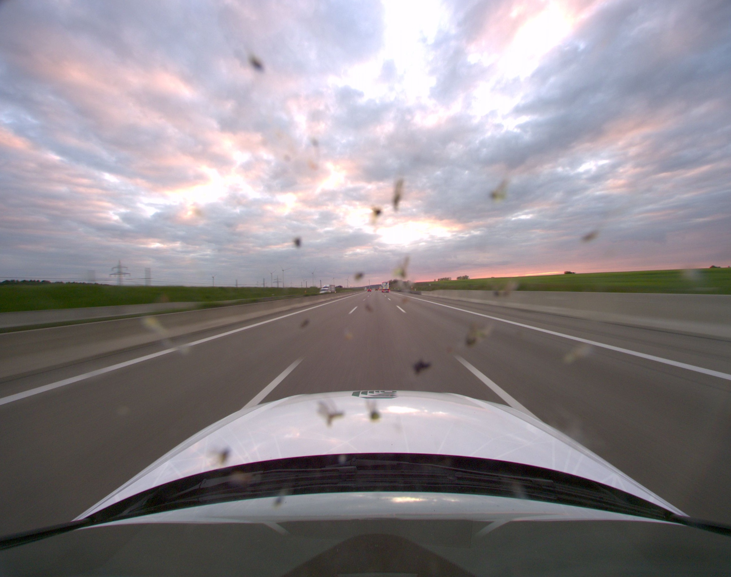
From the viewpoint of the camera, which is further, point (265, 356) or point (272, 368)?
point (265, 356)

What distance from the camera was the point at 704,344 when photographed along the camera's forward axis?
6.49 metres

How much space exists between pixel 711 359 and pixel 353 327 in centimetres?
897

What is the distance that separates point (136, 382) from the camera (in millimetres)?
4451

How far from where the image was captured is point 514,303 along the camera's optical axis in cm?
1838

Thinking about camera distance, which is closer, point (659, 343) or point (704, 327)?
point (659, 343)

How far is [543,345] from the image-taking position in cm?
668

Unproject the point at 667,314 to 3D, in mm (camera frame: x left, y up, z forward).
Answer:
(-9476, -864, 8721)

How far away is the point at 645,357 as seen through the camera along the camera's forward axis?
5533 millimetres

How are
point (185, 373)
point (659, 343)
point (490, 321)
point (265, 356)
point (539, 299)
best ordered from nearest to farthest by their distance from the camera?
1. point (185, 373)
2. point (265, 356)
3. point (659, 343)
4. point (490, 321)
5. point (539, 299)

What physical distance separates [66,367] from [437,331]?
9.17m

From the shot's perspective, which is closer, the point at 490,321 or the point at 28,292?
the point at 490,321

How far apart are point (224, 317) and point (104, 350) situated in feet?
17.7

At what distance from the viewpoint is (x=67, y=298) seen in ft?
86.1

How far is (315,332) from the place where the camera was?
364 inches

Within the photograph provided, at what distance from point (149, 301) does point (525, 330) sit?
4149 cm

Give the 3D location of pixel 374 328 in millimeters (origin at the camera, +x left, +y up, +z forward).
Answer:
(-141, -1524, 10139)

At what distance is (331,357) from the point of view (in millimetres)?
5957

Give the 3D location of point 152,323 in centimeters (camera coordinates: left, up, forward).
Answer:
(647, -106, 814)

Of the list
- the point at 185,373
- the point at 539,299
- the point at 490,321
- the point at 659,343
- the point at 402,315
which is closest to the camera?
the point at 185,373

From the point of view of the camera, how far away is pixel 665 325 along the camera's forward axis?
8649 mm

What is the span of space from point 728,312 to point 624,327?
7.62ft

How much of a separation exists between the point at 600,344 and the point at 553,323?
4.14 meters
